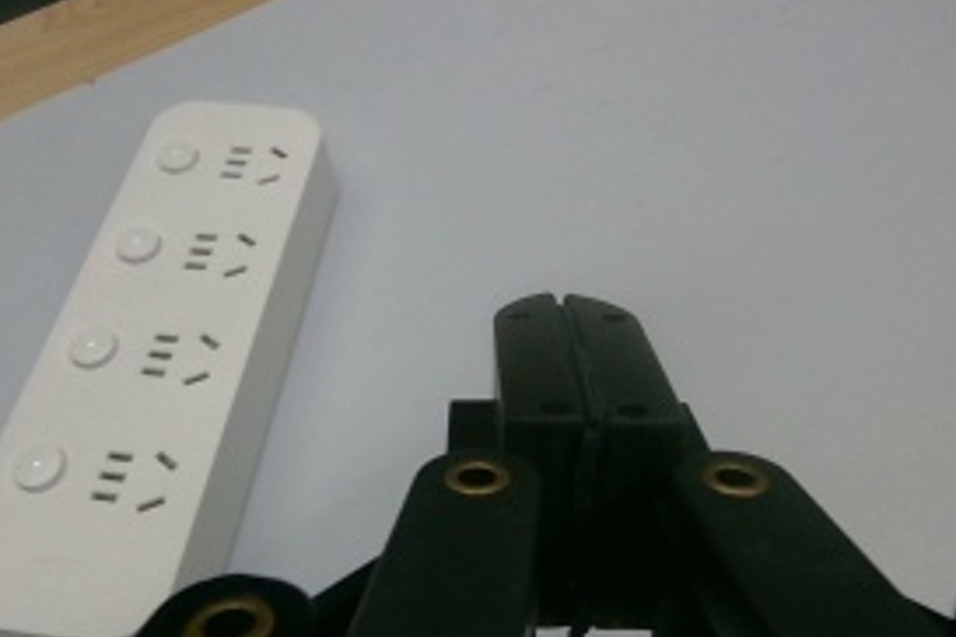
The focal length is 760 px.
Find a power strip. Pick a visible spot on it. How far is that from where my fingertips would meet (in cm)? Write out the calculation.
Where the fingertips would meet: pixel (572, 409), depth ≈ 11.2 cm
Power strip: pixel (99, 523), depth ≈ 21.6 cm
Forward = object depth − fingertip depth = 21.6 − 11.2 = 10.4 cm
Right of the fingertips ≈ -12.5 cm
Down from the fingertips ≈ 3.4 cm
Total distance = √(forward² + right² + down²) = √(10.4² + (-12.5)² + 3.4²) = 16.6 cm
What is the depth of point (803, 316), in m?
0.28
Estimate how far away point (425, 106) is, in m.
0.34
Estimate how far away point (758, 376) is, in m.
0.27
